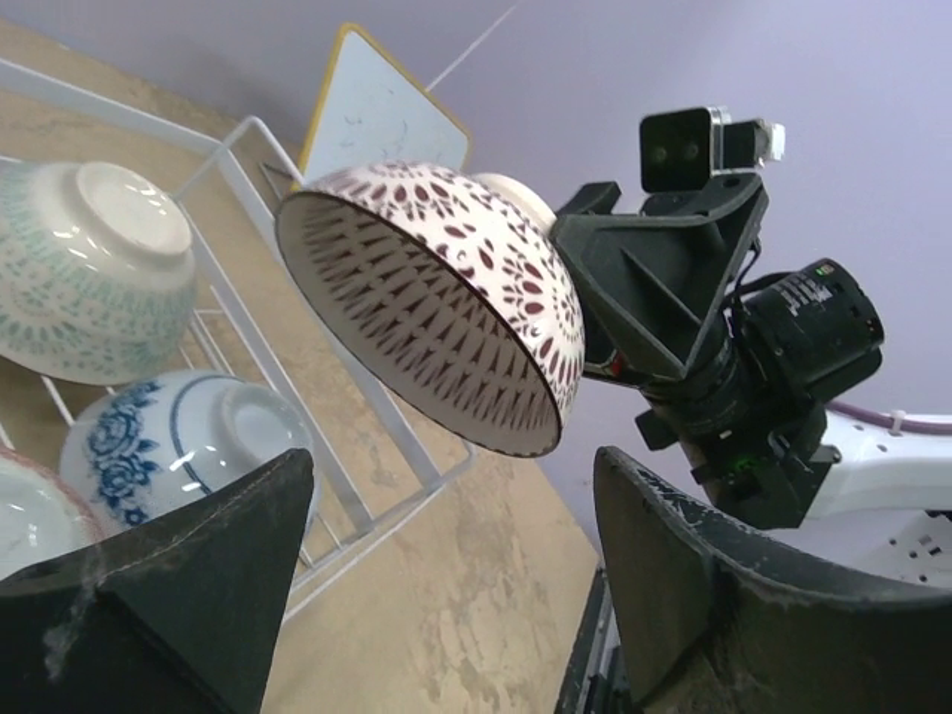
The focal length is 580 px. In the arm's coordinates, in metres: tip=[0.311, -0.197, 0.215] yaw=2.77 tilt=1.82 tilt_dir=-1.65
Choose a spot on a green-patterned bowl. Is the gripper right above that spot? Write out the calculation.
Green-patterned bowl: at (97, 261)
Where the gripper would land: below the image
Error right in the image ≈ -0.116 m
Error up in the image ≈ 0.114 m
Image right, in the arm's axes = (cos(yaw), sin(yaw)) = (cos(2.77), sin(2.77)) = (-0.932, 0.363)
Image up, in the arm's axes = (-sin(yaw), cos(yaw)) = (-0.363, -0.932)
Move = error right · image right + error up · image up = -0.116 · (-0.932, 0.363) + 0.114 · (-0.363, -0.932) = (0.067, -0.148) m
Goal = tip + move = (0.311, -0.197) + (0.067, -0.148) = (0.378, -0.345) m
Distance to move = √(0.067² + (-0.148)²) = 0.162 m
Lined up (within 0.02 m)? 0.162 ≥ 0.02, so no
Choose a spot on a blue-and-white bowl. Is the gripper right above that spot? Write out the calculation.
Blue-and-white bowl: at (180, 435)
Where the gripper would land: below the image
Error right in the image ≈ -0.044 m
Error up in the image ≈ 0.073 m
Image right, in the arm's axes = (cos(yaw), sin(yaw)) = (cos(2.77), sin(2.77)) = (-0.932, 0.363)
Image up, in the arm's axes = (-sin(yaw), cos(yaw)) = (-0.363, -0.932)
Move = error right · image right + error up · image up = -0.044 · (-0.932, 0.363) + 0.073 · (-0.363, -0.932) = (0.015, -0.084) m
Goal = tip + move = (0.311, -0.197) + (0.015, -0.084) = (0.326, -0.281) m
Distance to move = √(0.015² + (-0.084)²) = 0.085 m
Lined up (within 0.02 m)? 0.085 ≥ 0.02, so no
